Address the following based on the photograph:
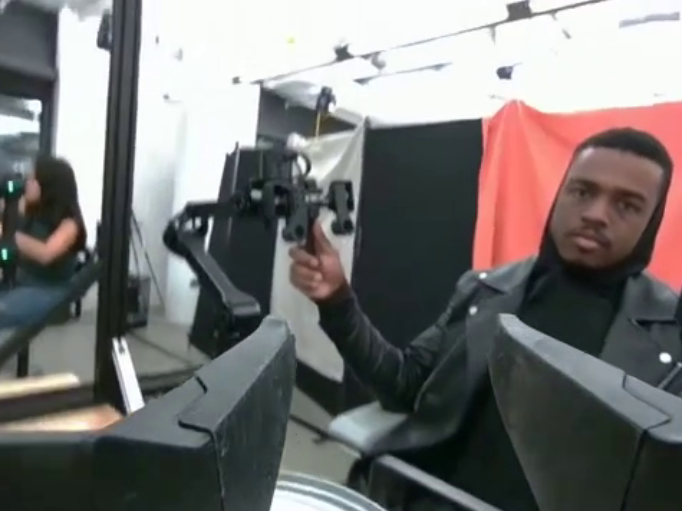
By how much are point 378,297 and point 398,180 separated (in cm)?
45.9

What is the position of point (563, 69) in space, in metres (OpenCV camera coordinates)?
(1.275, -1.065, 2.636)

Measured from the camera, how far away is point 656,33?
2.335m

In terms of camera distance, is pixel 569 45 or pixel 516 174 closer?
pixel 516 174

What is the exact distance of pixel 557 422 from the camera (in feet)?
0.247

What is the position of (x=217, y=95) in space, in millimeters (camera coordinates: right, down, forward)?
(-957, -1241, 3619)

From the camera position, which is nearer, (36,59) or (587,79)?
(587,79)

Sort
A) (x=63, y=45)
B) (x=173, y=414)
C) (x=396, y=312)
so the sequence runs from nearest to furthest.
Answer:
(x=173, y=414) < (x=396, y=312) < (x=63, y=45)

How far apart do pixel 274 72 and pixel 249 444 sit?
3787mm

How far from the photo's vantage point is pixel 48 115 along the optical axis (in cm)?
330.1

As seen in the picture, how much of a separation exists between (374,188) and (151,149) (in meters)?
2.384

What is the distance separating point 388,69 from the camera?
11.104 ft

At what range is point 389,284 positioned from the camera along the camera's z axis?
1773 millimetres

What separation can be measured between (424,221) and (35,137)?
3.001 meters

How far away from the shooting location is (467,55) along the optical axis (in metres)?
3.007

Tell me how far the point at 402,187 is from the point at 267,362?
5.672 feet

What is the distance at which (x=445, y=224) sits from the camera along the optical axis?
166.5 cm

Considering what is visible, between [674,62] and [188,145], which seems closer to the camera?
[674,62]

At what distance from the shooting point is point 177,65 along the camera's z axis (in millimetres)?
3527

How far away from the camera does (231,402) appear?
0.066 m

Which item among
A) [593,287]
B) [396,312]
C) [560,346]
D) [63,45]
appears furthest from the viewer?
[63,45]

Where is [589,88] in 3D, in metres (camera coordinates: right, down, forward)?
(1.380, -0.930, 2.553)

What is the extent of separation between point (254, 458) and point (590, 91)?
9.834ft
